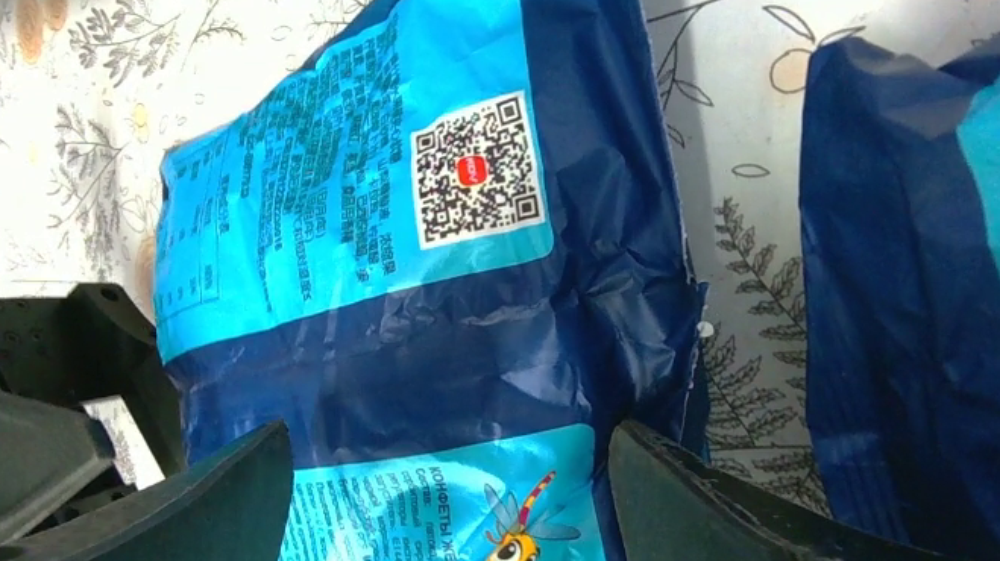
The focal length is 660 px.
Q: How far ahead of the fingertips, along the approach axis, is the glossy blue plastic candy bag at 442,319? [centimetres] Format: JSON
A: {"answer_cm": 1.3}
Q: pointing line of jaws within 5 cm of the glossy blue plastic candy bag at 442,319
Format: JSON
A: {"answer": true}
